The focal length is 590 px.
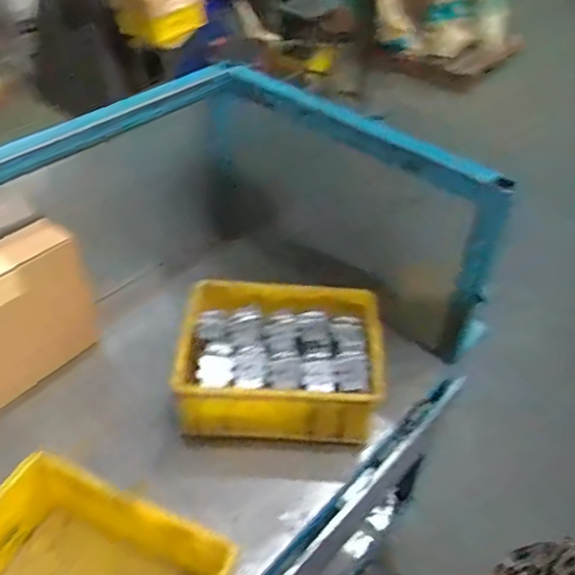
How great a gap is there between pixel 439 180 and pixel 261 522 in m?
0.61

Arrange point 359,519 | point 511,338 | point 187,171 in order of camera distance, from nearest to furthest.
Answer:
point 187,171, point 359,519, point 511,338

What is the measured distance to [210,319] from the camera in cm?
100.7

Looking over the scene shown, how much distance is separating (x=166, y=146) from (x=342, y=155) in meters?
0.37

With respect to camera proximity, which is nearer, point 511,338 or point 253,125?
point 253,125

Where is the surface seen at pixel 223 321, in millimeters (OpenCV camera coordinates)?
(-109, 58, 1007)

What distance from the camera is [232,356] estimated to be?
3.212 feet

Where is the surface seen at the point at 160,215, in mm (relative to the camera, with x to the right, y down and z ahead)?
(-269, -154, 1263)

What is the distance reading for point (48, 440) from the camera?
38.07 inches

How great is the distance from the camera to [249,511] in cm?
94.5

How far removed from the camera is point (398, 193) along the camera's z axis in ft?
3.40

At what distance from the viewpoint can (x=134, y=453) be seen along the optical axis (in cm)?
98.2

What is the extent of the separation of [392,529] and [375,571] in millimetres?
121

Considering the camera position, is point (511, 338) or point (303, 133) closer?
point (303, 133)

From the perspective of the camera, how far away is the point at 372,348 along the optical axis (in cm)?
100.6

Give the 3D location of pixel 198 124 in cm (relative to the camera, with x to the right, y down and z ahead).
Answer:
(-17.2, -31.4, 114.3)

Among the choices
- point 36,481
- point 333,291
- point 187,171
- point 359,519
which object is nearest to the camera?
point 36,481

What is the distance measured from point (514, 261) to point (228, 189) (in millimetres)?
750

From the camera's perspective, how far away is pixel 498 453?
1.78 metres

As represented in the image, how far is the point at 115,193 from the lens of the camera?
1.26m

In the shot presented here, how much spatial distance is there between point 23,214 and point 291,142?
1.561ft

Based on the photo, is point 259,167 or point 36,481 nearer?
point 36,481

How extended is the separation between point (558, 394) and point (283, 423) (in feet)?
3.58
